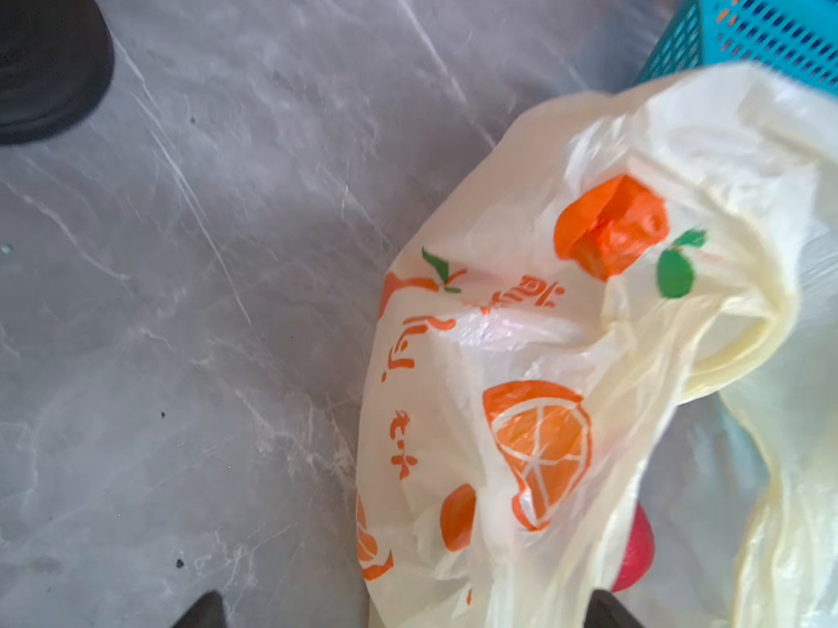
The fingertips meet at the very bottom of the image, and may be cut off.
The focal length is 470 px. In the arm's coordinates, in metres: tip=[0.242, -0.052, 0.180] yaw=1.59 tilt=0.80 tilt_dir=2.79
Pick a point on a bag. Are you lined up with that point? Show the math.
Bag: pixel (697, 235)
Where the gripper would land, going straight down: (301, 536)
Offset right in the picture ≈ 0.108 m
Offset up in the picture ≈ 0.102 m
Picture right, in the arm's axes = (cos(yaw), sin(yaw)) = (cos(1.59), sin(1.59)) = (-0.019, 1.000)
Picture up, in the arm's axes = (-sin(yaw), cos(yaw)) = (-1.000, -0.019)
Move = offset right * picture right + offset up * picture up = 0.108 * (-0.019, 1.000) + 0.102 * (-1.000, -0.019) = (-0.104, 0.106) m
Goal = tip + move = (0.242, -0.052) + (-0.104, 0.106) = (0.138, 0.054) m
Distance to move = sqrt((-0.104)^2 + 0.106^2) = 0.148 m
Lined up (within 0.02 m)? 0.148 >= 0.02, so no
